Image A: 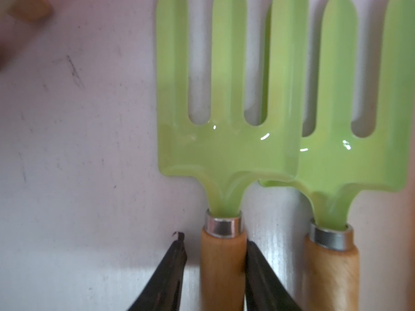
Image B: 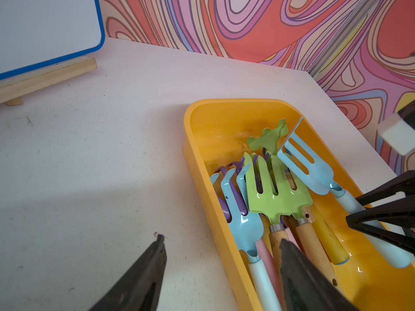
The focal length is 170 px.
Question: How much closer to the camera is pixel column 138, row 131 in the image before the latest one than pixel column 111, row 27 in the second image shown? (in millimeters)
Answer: 290

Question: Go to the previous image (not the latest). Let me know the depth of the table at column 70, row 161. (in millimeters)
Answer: 95

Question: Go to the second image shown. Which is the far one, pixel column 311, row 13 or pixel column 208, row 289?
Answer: pixel column 311, row 13

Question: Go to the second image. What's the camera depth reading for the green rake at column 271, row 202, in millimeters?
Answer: 236

